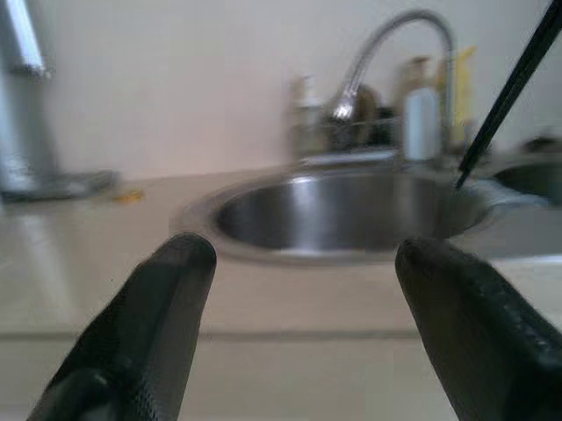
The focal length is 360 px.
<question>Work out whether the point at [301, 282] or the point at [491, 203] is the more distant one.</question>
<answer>The point at [491, 203].</answer>
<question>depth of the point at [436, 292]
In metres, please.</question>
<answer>It's roughly 0.081 meters from the lens.</answer>
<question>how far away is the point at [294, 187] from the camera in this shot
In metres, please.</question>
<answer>The depth is 0.661 meters.</answer>
